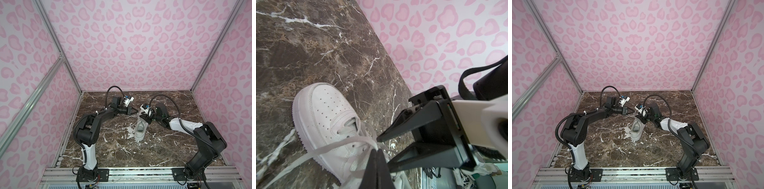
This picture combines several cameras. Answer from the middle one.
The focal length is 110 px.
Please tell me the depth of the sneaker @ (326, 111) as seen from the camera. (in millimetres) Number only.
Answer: 149
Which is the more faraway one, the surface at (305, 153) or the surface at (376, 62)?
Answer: surface at (376, 62)
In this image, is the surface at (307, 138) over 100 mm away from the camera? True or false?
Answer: true
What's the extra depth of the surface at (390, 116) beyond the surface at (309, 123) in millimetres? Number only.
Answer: 243
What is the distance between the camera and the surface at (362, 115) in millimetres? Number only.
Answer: 280
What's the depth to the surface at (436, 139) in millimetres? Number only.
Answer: 148
